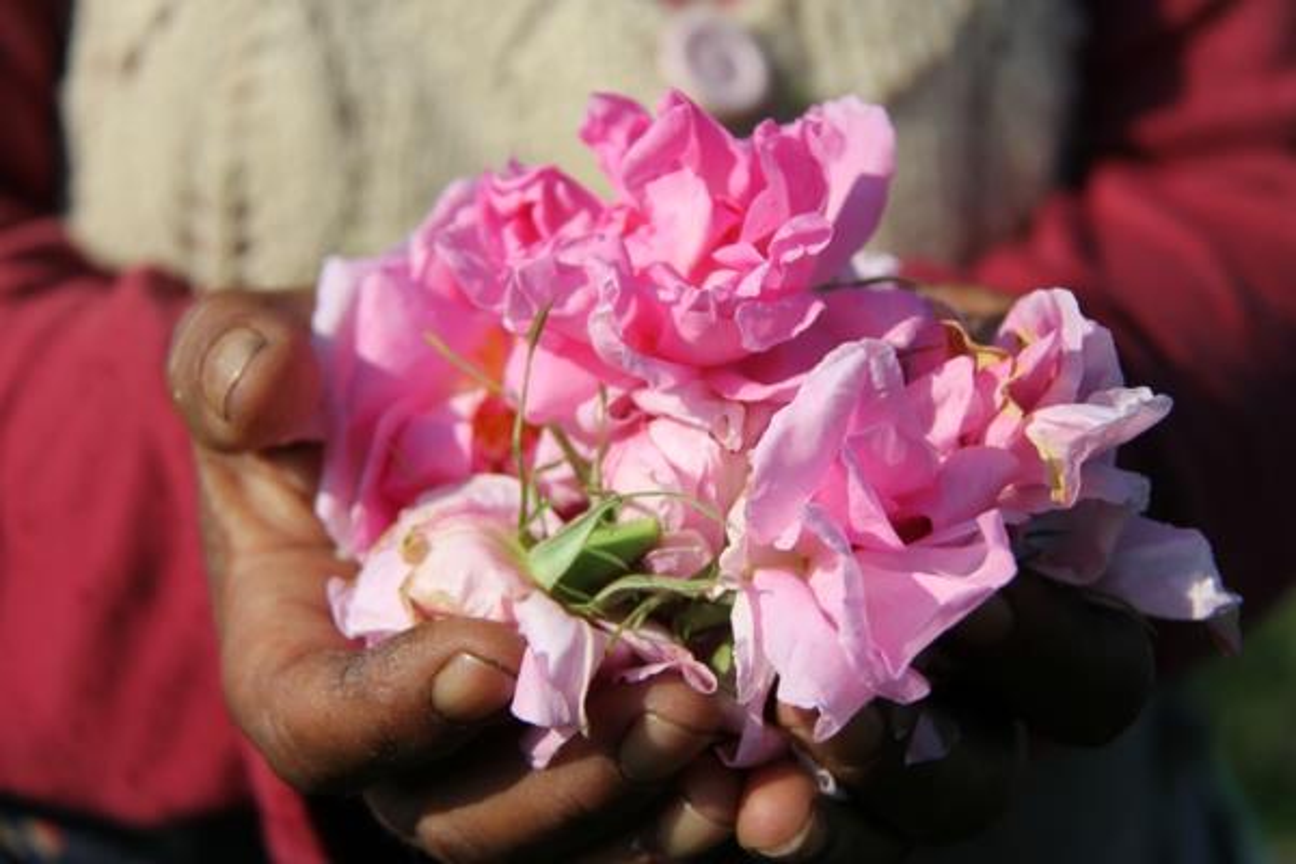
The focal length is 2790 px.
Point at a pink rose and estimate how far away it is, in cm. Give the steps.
Location: (856, 538)
Endpoints: (817, 733), (895, 353)
Size in the image = √((895 − 817)² + (733 − 353)²) = 388 px
Real size ≈ 5.3 cm
Depth = focal length × real size ÷ size in the image = 2790 × 5.3 ÷ 388 = 38.1 cm
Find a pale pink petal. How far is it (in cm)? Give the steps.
Location: (811, 437)
Endpoints: (752, 536), (867, 340)
Size in the image = √((867 − 752)² + (536 − 340)²) = 227 px
Real size ≈ 3.1 cm
Depth = focal length × real size ÷ size in the image = 2790 × 3.1 ÷ 227 = 38.1 cm
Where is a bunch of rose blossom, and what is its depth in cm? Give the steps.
Location: (718, 430)
Endpoints: (329, 372), (1204, 541)
Size in the image = √((1204 − 329)² + (541 − 372)²) = 891 px
Real size ≈ 12.7 cm
Depth = focal length × real size ÷ size in the image = 2790 × 12.7 ÷ 891 = 39.8 cm
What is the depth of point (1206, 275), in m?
0.547
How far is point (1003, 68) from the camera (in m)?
0.562
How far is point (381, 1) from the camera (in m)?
0.532
